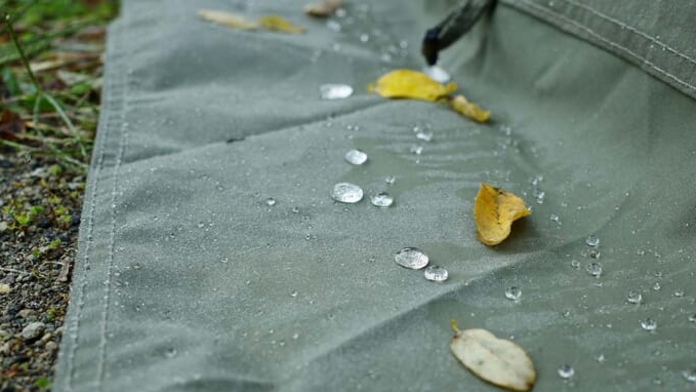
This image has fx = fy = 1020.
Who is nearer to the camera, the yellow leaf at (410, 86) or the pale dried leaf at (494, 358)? The pale dried leaf is the nearer one.
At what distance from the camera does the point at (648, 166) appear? Roughly 38.0 centimeters from the viewpoint.
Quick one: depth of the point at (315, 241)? Looks like 36.2 centimeters.
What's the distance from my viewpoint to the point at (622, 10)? Looks like 40.2 centimeters.
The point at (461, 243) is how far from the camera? The camera is 36.6 centimeters from the point at (461, 243).
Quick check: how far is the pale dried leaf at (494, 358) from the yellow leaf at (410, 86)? Just about 18.5 centimeters.
